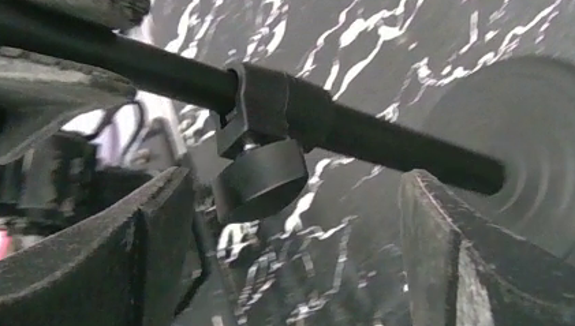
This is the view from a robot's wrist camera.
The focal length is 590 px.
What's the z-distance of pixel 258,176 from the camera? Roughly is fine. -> approx. 6 inches
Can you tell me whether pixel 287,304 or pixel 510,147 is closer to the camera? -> pixel 510,147
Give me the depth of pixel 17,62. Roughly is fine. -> approx. 5 inches
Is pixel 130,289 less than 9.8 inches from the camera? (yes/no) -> yes
